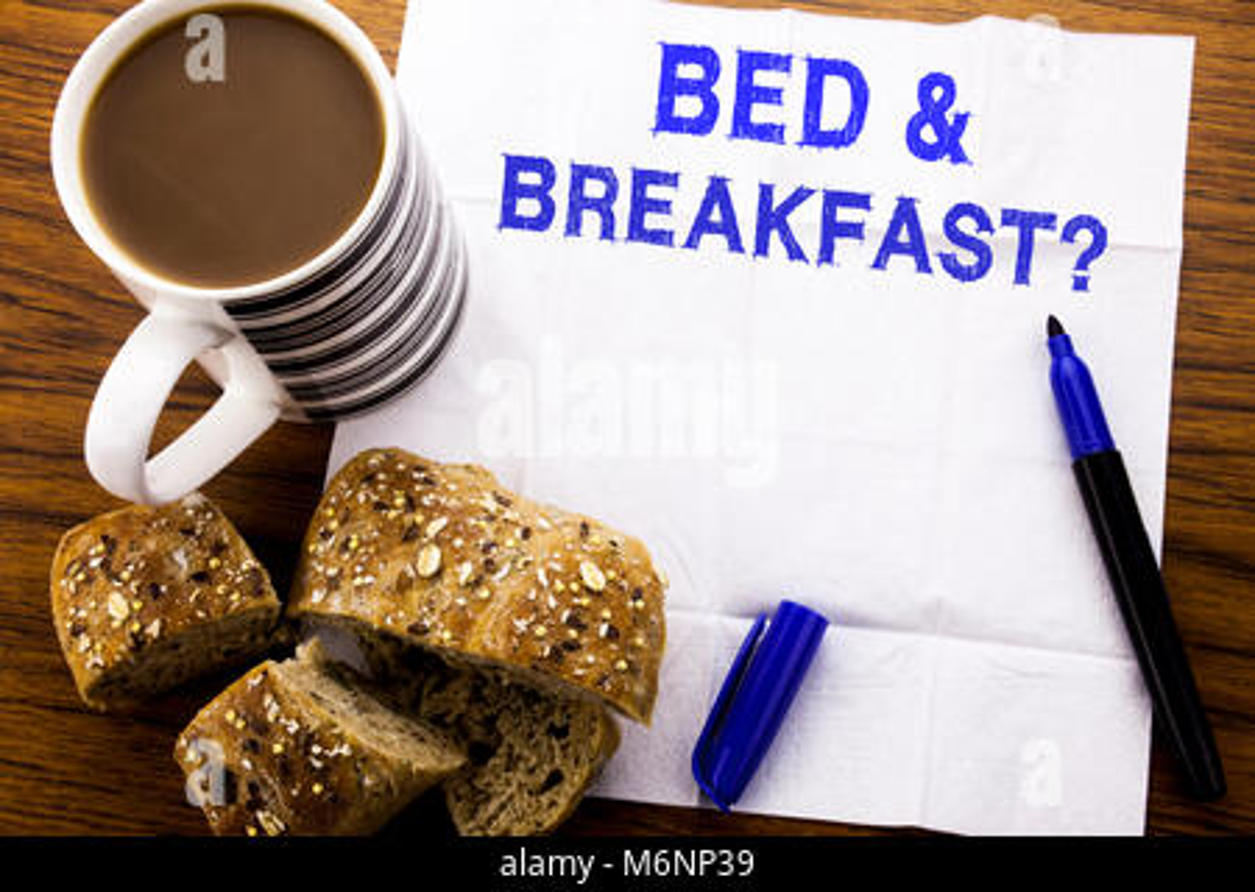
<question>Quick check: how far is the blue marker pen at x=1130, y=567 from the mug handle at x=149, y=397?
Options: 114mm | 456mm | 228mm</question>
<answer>228mm</answer>
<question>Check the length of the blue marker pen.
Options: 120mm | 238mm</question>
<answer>120mm</answer>
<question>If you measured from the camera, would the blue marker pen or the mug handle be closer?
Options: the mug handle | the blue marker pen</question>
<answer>the mug handle</answer>
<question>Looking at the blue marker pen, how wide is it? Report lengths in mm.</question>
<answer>11mm</answer>
